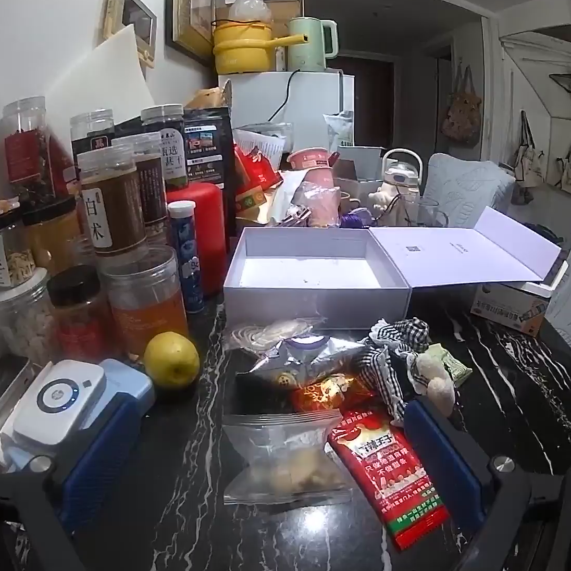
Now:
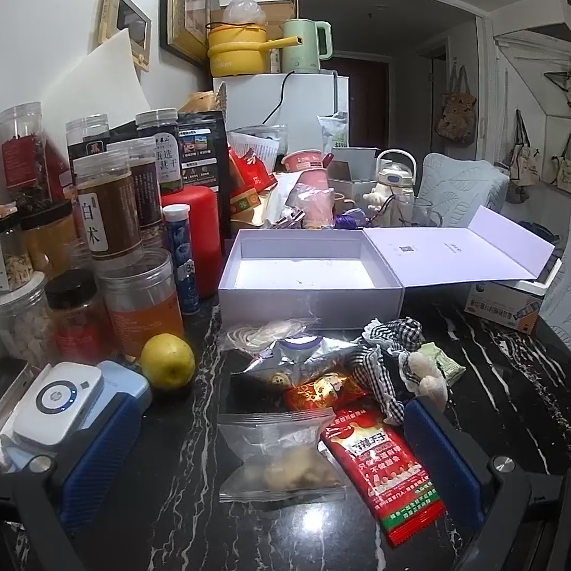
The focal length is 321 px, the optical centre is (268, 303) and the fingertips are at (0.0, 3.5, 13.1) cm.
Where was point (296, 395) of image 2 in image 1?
[303, 395]
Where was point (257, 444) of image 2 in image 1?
[263, 446]
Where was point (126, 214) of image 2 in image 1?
[131, 210]
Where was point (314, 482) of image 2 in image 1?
[320, 484]
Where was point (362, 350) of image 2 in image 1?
[369, 350]
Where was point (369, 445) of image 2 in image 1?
[376, 447]
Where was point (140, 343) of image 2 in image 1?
[144, 341]
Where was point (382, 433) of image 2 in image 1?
[389, 435]
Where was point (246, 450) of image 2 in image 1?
[251, 452]
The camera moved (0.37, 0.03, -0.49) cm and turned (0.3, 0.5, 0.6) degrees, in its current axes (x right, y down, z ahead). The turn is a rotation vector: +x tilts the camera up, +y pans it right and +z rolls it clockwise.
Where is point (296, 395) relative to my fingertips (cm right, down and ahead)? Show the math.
Match in image 1: (303, 395)
Lens distortion: small
With the camera's turn undone = (303, 395) rotated by (-0.3, -0.5, -0.6) degrees = (301, 396)
Shift in x = 301 - 296 = 5 px, too small to triangulate
Depth by eye ≈ 27.2 cm
Right of the camera ≈ 2.4 cm
Down from the camera ≈ 8.1 cm
Offset = (right, down, depth) - fingertips = (2.4, 8.1, 27.2) - (0.0, 3.5, 13.1) = (2.4, 4.6, 14.1) cm
Is that point where the fingertips would close? no
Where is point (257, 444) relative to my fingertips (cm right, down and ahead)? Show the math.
Match in image 1: (263, 446)
Lens distortion: small
With the camera's turn undone = (263, 446) rotated by (-0.3, -0.5, -0.6) degrees = (262, 448)
Shift in x = 262 - 257 = 5 px, too small to triangulate
Depth by eye ≈ 21.0 cm
Right of the camera ≈ -0.8 cm
Down from the camera ≈ 9.9 cm
Offset = (right, down, depth) - fingertips = (-0.8, 9.9, 21.0) - (0.0, 3.5, 13.1) = (-0.8, 6.4, 7.9) cm
Is that point where the fingertips would close? no
